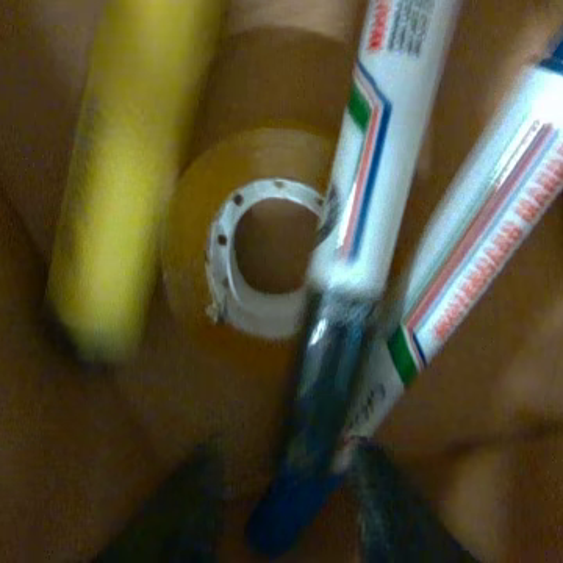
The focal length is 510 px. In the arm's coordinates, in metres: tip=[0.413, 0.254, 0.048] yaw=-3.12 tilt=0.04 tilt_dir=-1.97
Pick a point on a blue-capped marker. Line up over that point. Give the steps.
Blue-capped marker: pixel (560, 111)
Going straight down, the gripper lands at: (288, 457)
Error right in the picture ≈ 0.044 m
Error up in the picture ≈ 0.062 m
Picture right, in the arm's axes = (cos(yaw), sin(yaw)) = (cos(-3.12), sin(-3.12)) = (-1.000, -0.022)
Picture up, in the arm's axes = (-sin(yaw), cos(yaw)) = (0.022, -1.000)
Move = error right × picture right + error up × picture up = 0.044 × (-1.000, -0.022) + 0.062 × (0.022, -1.000) = (-0.043, -0.063) m
Target = tip + move = (0.413, 0.254) + (-0.043, -0.063) = (0.370, 0.191) m
Distance to move = √((-0.043)² + (-0.063)²) = 0.076 m
Lined up already (within 0.02 m)? 0.076 ≥ 0.02, so no
